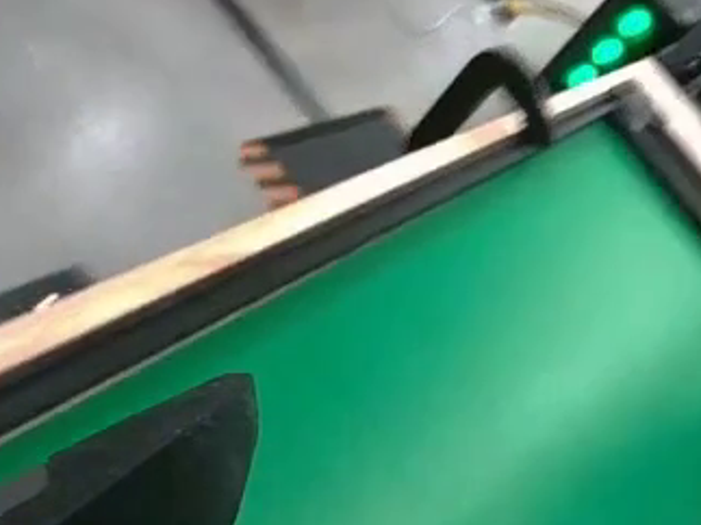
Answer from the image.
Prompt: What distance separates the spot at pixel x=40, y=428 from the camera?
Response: roughly 12.6 inches

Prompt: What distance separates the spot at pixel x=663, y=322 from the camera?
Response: roughly 21.4 inches

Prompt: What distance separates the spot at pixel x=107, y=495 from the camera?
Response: roughly 2.9 inches

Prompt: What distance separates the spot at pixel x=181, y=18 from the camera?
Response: roughly 69.6 inches

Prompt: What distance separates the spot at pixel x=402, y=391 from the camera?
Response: roughly 16.0 inches

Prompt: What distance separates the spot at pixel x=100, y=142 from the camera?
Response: roughly 58.9 inches

